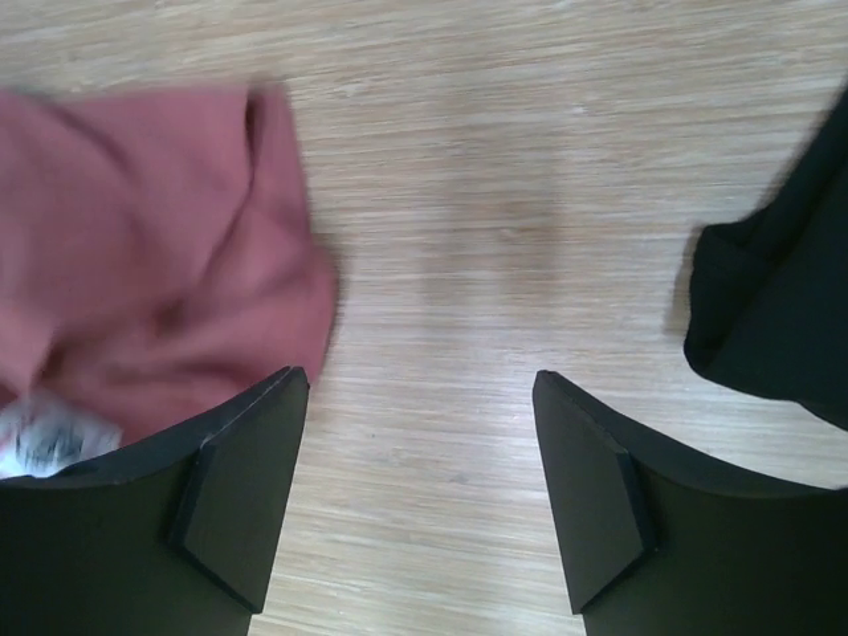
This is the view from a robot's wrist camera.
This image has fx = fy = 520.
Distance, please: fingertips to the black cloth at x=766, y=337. Roughly 12.5 centimetres.
